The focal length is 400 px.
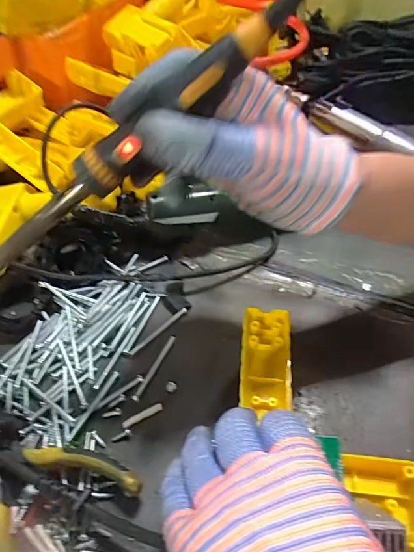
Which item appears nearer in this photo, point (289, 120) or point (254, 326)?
point (289, 120)

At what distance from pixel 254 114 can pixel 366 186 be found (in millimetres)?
76

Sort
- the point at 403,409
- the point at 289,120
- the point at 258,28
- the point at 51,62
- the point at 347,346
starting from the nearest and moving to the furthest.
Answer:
the point at 258,28, the point at 289,120, the point at 403,409, the point at 347,346, the point at 51,62

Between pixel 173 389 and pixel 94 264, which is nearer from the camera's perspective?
pixel 173 389

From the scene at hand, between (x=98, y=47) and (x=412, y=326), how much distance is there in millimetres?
520

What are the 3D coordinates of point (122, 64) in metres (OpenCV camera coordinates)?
(-0.110, -0.271, 0.523)

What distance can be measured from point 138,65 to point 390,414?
476 mm

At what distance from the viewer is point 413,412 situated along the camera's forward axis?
0.28m

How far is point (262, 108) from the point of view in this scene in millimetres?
218

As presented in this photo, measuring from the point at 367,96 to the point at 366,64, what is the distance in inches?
1.49

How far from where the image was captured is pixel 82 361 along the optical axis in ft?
1.01

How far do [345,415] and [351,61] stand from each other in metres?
0.43

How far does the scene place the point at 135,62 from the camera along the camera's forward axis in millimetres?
510

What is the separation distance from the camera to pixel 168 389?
0.29m

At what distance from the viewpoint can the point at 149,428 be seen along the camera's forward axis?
0.28 metres

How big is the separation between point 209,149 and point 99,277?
0.20 meters

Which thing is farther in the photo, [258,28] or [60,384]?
[60,384]

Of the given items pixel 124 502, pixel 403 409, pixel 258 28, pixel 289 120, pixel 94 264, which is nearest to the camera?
pixel 258 28

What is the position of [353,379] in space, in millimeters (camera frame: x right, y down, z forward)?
(108, 78, 299)

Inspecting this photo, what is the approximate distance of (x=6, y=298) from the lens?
35.3cm

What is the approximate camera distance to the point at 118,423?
278 millimetres

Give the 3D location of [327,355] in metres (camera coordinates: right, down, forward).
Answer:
(0.093, 0.063, 0.315)

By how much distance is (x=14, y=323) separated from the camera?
0.33 m
